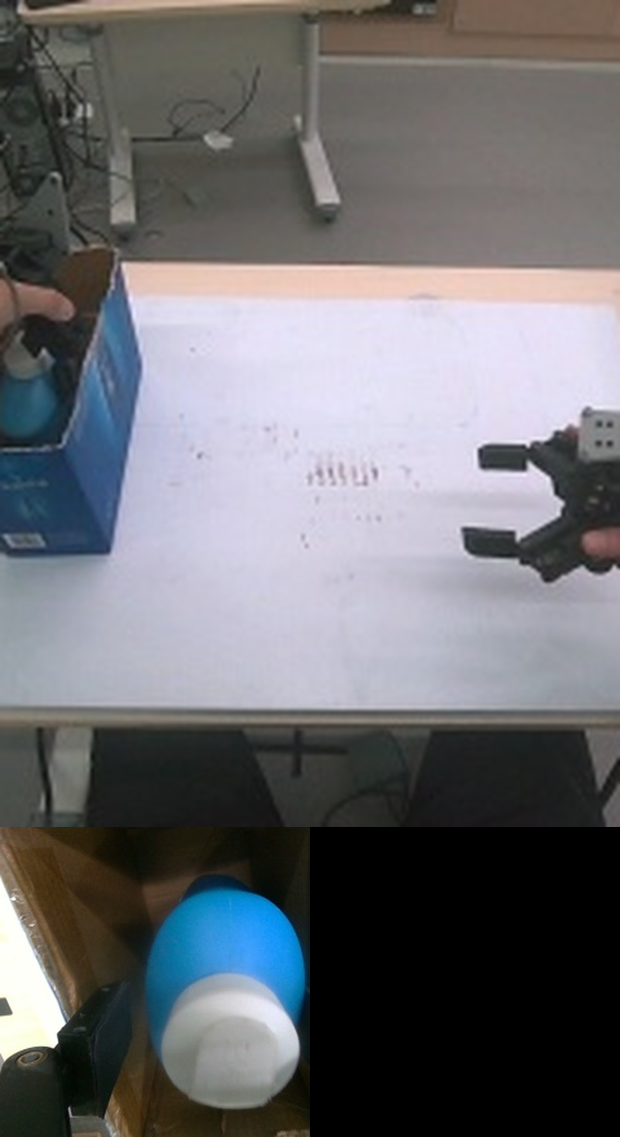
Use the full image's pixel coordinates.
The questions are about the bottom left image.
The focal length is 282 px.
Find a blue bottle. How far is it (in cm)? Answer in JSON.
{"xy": [221, 974], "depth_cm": 7.2}
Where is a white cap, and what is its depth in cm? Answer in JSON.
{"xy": [230, 1053], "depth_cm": 6.3}
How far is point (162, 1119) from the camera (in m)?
0.148
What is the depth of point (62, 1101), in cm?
5.5
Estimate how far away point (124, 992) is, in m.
0.094
